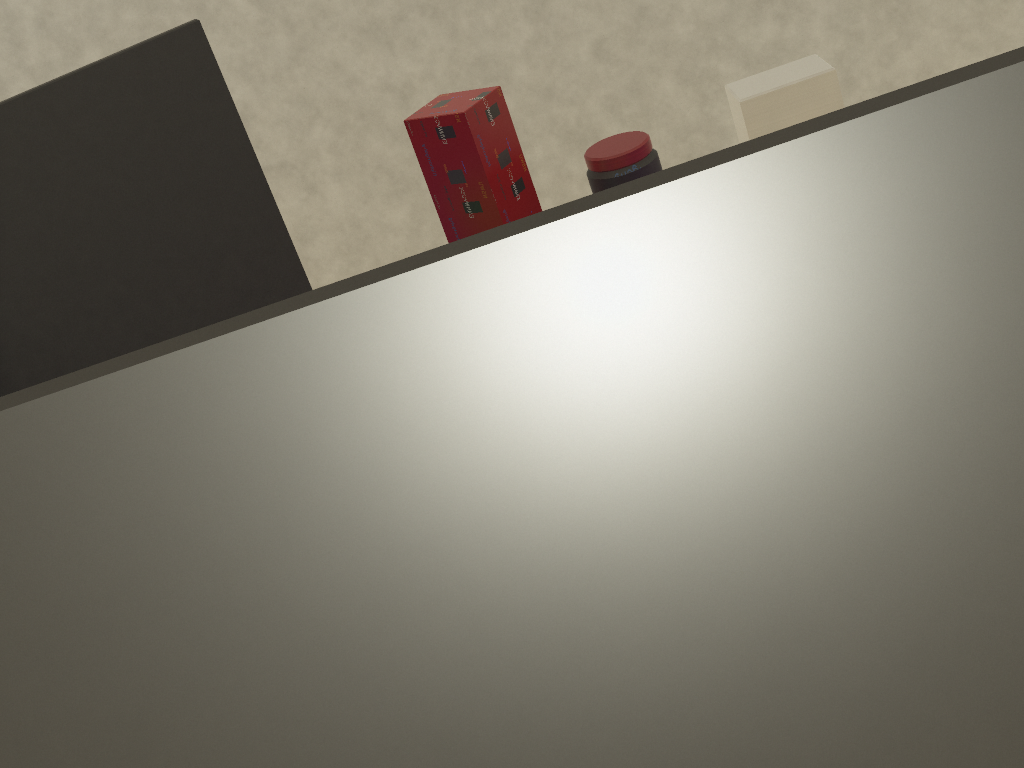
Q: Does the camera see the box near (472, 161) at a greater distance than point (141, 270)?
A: yes
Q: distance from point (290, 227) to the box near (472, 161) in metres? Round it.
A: 2.5 m
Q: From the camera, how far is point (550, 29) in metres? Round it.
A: 3.5 m
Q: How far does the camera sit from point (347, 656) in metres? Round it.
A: 0.8 m
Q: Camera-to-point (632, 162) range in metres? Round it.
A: 1.4 m
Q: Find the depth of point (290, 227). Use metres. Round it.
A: 3.8 m
